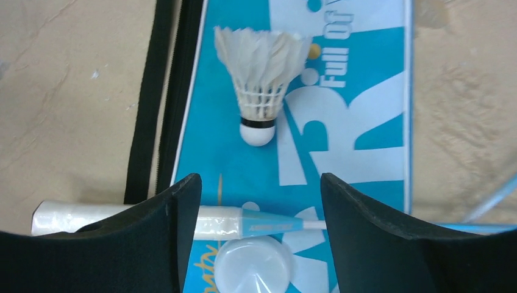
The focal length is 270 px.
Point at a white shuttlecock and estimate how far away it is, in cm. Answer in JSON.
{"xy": [261, 79], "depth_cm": 17.1}
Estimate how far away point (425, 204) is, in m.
0.226
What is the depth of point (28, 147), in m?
0.234
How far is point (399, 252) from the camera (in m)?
0.063
